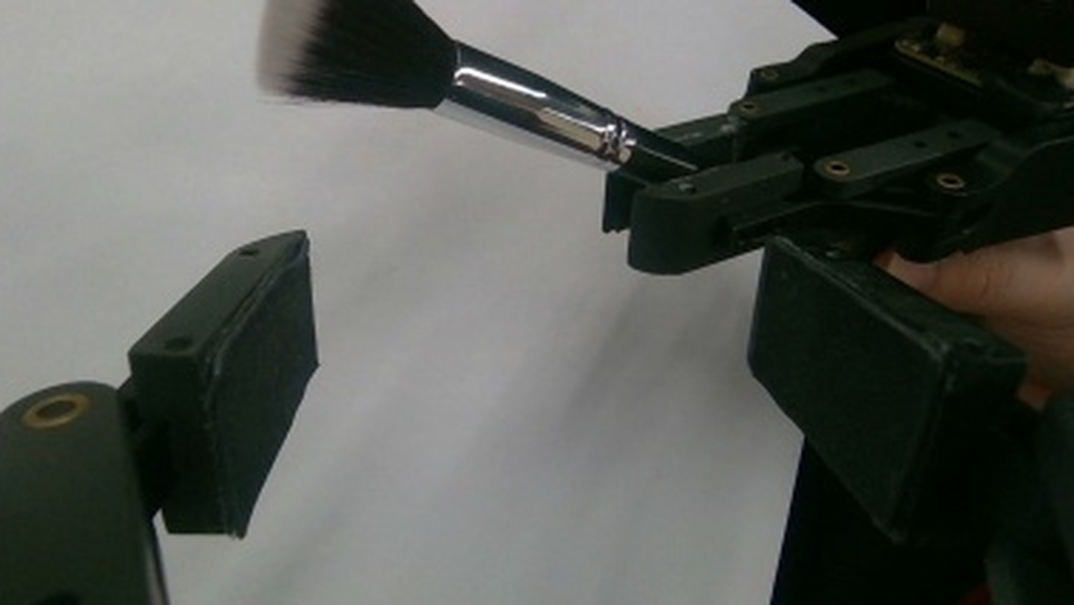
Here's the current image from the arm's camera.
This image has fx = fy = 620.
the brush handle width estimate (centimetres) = 1.2
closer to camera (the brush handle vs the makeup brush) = makeup brush
